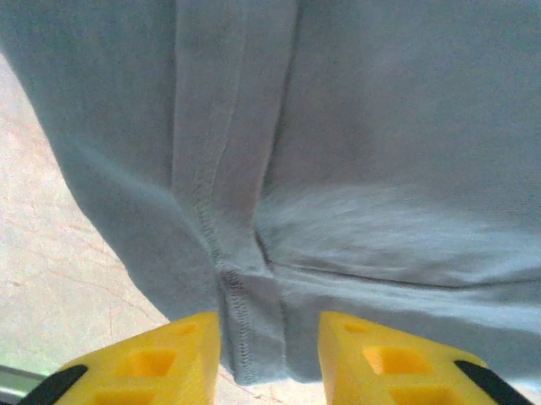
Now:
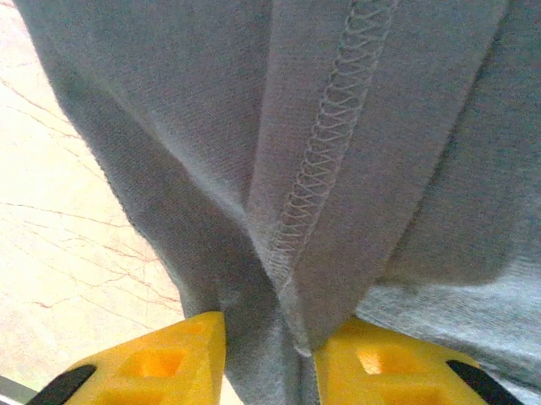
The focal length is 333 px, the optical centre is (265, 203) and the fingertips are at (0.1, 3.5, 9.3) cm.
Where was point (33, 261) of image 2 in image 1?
[6, 245]
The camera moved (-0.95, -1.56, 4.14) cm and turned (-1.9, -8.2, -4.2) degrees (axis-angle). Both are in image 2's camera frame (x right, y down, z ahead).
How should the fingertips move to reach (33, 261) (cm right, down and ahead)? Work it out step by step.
Match in image 1: (6, 245)
Lens distortion: small
Corrected for the turn = (6, 245) rotated by (1.9, 8.2, 4.2) degrees = (74, 215)
Shift in y = 215 - 261 = -46 px
Pixels from centre = 215 - 203 = 12 px
Depth = (focal length * move down - pixels from centre * move ahead) / shift = (333 * (-1.56) - 12 * 4.14) / (-46) = (-519.48 - 49.68) / (-46) = -569.16 / (-46) = 12.4 cm
Right of the camera: about -8.8 cm
Down from the camera: about 2.2 cm
From the fingertips = (right, down, depth) - fingertips = (-8.8, 2.2, 12.4) - (0.1, 3.5, 9.3) = (-8.9, -1.3, 3.1) cm
Would closing now pinch that exact spot? no
